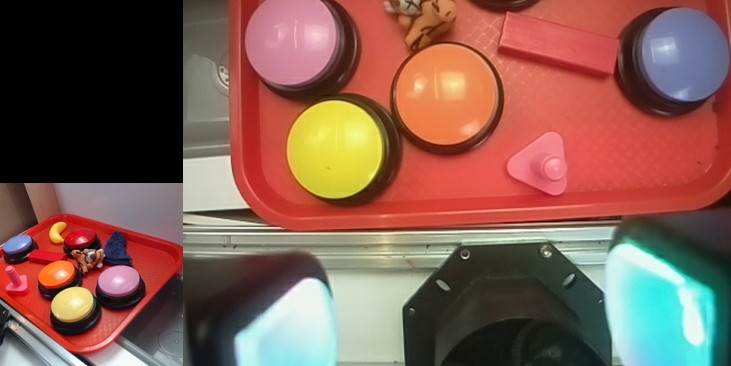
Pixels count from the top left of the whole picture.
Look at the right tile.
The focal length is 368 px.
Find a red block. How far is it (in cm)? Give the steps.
Pixel: (557, 44)
Edge pixels: (502, 31), (616, 59)
Size in pixels = √((616 - 502)² + (59 - 31)²) = 117 px
True size ≈ 9.2 cm
Distance = focal length · true size / size in pixels = 368 · 9.2 / 117 = 28.9 cm
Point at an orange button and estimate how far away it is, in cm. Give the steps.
Pixel: (448, 94)
Edge pixels: (392, 98), (499, 98)
Size in pixels = 499 - 392 = 107 px
True size ≈ 7.8 cm
Distance = focal length · true size / size in pixels = 368 · 7.8 / 107 = 26.8 cm
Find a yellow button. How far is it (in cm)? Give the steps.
Pixel: (338, 150)
Edge pixels: (287, 149), (400, 149)
Size in pixels = 400 - 287 = 113 px
True size ≈ 8.4 cm
Distance = focal length · true size / size in pixels = 368 · 8.4 / 113 = 27.4 cm
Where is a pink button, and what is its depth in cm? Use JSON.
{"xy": [300, 41], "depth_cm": 26.9}
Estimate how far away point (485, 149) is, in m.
0.295
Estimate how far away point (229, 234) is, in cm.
29.8
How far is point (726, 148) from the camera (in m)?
0.294
